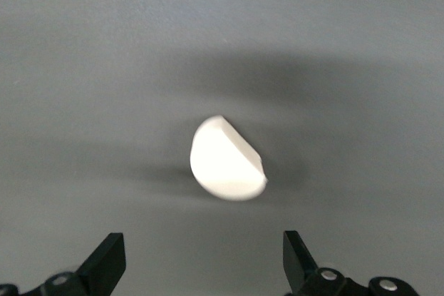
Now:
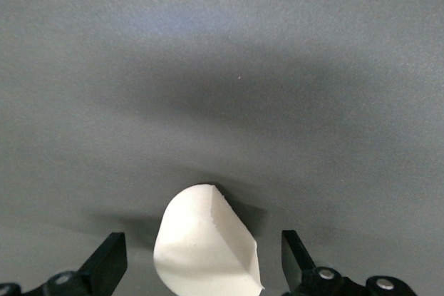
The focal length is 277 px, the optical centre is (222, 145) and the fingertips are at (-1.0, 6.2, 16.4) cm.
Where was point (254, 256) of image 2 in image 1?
[259, 163]
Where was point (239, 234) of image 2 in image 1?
[246, 148]
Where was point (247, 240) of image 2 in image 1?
[253, 153]
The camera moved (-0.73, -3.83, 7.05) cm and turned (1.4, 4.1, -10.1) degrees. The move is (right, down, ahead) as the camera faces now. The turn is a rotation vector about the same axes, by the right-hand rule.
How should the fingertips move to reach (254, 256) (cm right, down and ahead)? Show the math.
In image 1: (259, 163)
Lens distortion: small
Corrected for the turn = (259, 163) rotated by (-1.4, -4.1, 10.1) degrees = (235, 174)
Disparity in y = 174 − 256 = -82 px
Pixels from centre = 174 − 145 = 29 px
Depth = (focal length × move down − pixels from centre × move ahead) ÷ disparity = (277 × (-3.83) − 29 × 7.05) ÷ (-82) = (-1060.91 − 204.45) ÷ (-82) = -1265.36 ÷ (-82) = 15.4 cm
Right of the camera = (x − centre x) × depth ÷ focal length = (254 − 222) × 15.4 ÷ 277 = 1.8 cm
Down from the camera = (y − centre y) × depth ÷ focal length = (256 − 145) × 15.4 ÷ 277 = 6.2 cm
From the fingertips = (right, down, depth) − fingertips = (1.8, 6.2, 15.4) − (-1.0, 6.2, 16.4) = (2.8, 0.0, -1.0) cm
Between the fingers? maybe
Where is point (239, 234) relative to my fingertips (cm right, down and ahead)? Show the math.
In image 1: (246, 148)
Lens distortion: small
Corrected for the turn = (246, 148) rotated by (-1.4, -4.1, 10.1) degrees = (225, 157)
Disparity in y = 157 − 234 = -77 px
Pixels from centre = 157 − 145 = 12 px
Depth = (focal length × move down − pixels from centre × move ahead) ÷ disparity = (277 × (-3.83) − 12 × 7.05) ÷ (-77) = (-1060.91 − 84.6) ÷ (-77) = -1145.51 ÷ (-77) = 14.9 cm
Right of the camera = (x − centre x) × depth ÷ focal length = (239 − 222) × 14.9 ÷ 277 = 0.9 cm
Down from the camera = (y − centre y) × depth ÷ focal length = (234 − 145) × 14.9 ÷ 277 = 4.8 cm
From the fingertips = (right, down, depth) − fingertips = (0.9, 4.8, 14.9) − (-1.0, 6.2, 16.4) = (1.9, -1.4, -1.5) cm
Between the fingers? maybe
